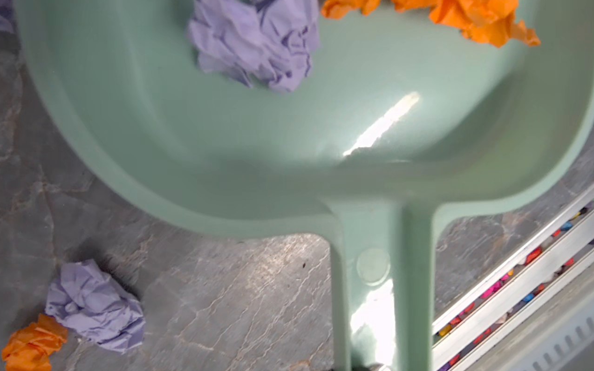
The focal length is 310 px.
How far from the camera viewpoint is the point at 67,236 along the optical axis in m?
0.164

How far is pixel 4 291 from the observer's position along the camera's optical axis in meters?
0.168

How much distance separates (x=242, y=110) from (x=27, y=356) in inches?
6.32

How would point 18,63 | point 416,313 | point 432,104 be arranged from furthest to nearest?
point 18,63
point 432,104
point 416,313

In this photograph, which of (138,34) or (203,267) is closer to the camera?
(138,34)

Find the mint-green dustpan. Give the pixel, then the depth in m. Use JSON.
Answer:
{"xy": [367, 121], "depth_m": 0.110}

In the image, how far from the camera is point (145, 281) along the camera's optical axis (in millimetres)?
174

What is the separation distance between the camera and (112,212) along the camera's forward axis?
0.534 feet

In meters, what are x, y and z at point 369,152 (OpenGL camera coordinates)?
(0.026, 0.010, -0.110)

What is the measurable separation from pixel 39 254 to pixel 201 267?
72 millimetres

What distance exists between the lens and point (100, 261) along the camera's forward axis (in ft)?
0.553

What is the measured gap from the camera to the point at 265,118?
10.6 cm

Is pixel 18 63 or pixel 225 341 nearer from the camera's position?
pixel 18 63

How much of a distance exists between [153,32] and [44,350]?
15.7cm

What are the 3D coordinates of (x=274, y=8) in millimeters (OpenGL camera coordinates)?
(-6, 47, -95)

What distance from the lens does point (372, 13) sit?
10.3 cm

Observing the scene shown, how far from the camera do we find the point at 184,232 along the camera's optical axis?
0.168m

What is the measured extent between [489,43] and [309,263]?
13.0cm
